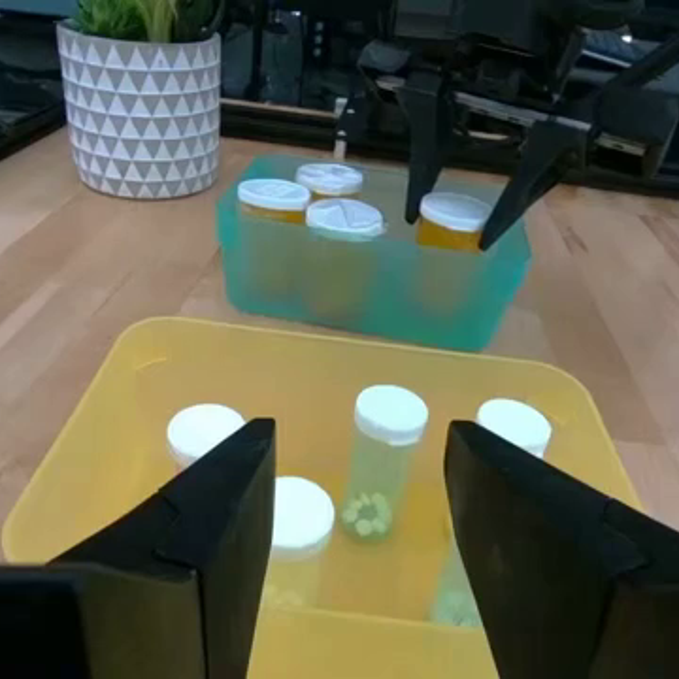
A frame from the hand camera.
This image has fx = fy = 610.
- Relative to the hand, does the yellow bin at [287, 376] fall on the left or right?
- left
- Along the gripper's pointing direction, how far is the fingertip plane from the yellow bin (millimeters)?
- 148 mm
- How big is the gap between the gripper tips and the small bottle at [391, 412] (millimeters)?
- 118 mm
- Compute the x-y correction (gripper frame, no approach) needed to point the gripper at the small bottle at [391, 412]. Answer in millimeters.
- right: 21 mm; down: 44 mm
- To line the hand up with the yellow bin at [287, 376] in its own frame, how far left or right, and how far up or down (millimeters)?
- left: 19 mm; down: 47 mm
